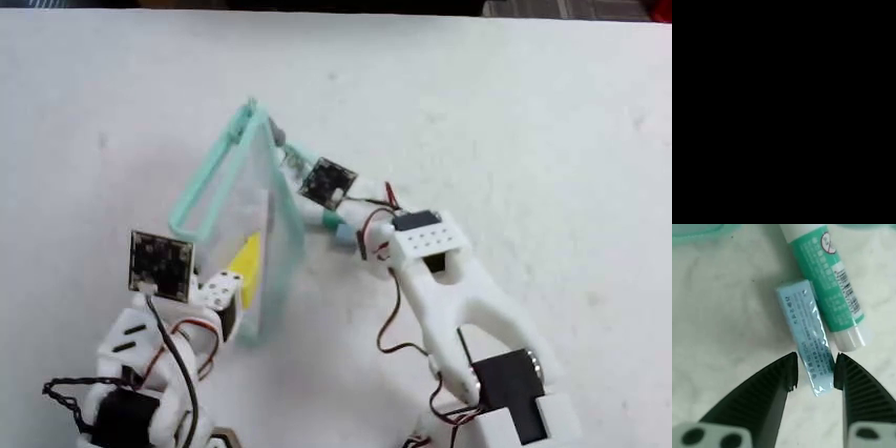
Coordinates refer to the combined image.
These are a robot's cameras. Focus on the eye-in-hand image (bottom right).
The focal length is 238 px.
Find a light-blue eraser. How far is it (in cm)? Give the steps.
Position in the image: (808, 334)
Edges: (791, 283), (827, 390)
Apparent size = sqrt((827 - 791)^2 + (390 - 283)^2) = 113 px
Physical size ≈ 6.3 cm
Depth = focal length * physical size / apparent size = 238 * 6.3 / 113 = 13.3 cm
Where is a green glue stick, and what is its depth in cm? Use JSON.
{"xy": [827, 281], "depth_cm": 12.6}
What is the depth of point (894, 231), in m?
0.139
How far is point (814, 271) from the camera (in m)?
0.125
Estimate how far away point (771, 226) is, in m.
0.128
